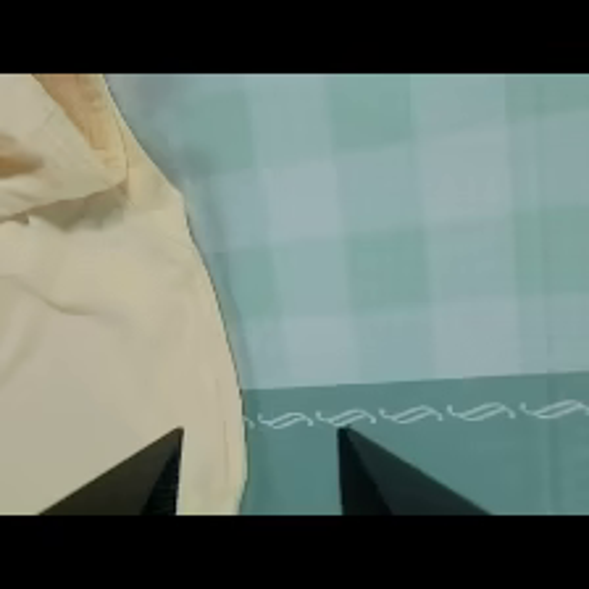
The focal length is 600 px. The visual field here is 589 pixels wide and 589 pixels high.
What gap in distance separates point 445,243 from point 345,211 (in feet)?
0.176

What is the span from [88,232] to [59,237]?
0.019m

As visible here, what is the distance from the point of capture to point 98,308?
377mm

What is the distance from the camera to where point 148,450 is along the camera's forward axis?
0.172 metres

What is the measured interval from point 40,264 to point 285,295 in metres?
0.156

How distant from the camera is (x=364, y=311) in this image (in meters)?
0.330

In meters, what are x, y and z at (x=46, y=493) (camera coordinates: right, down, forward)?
(-0.148, 0.117, 0.425)

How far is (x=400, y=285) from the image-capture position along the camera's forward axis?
0.321 m

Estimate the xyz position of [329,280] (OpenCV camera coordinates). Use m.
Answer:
(0.041, -0.026, 0.331)

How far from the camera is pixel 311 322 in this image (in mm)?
340

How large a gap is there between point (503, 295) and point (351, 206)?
90mm

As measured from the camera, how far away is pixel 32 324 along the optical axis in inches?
15.53

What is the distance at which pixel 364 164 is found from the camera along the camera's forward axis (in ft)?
1.019

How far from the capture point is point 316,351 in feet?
1.129

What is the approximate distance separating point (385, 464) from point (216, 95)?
23.6 centimetres

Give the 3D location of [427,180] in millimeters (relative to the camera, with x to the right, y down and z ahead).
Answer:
(86, -74, 303)

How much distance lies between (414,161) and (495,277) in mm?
72

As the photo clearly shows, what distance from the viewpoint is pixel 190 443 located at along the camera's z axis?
1.253 ft
